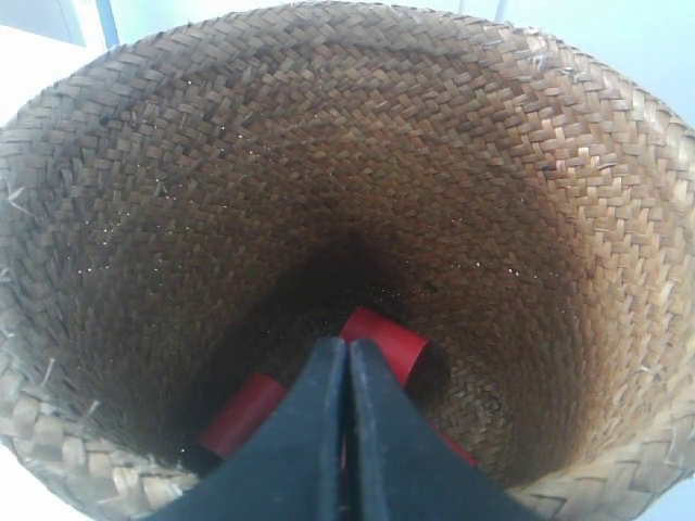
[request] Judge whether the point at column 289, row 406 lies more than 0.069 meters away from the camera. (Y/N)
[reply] Y.
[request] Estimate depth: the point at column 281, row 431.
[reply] Maybe 0.079 meters.
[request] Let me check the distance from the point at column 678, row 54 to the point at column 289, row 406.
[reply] Around 0.801 meters.
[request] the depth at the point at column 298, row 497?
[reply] I'd estimate 0.062 meters.
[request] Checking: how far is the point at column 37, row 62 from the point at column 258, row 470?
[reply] I'd say 0.841 meters.
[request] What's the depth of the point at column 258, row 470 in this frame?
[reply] Looks like 0.068 meters.
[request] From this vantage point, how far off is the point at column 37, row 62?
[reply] Around 0.747 meters.
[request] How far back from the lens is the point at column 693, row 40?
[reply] Its depth is about 0.682 meters.
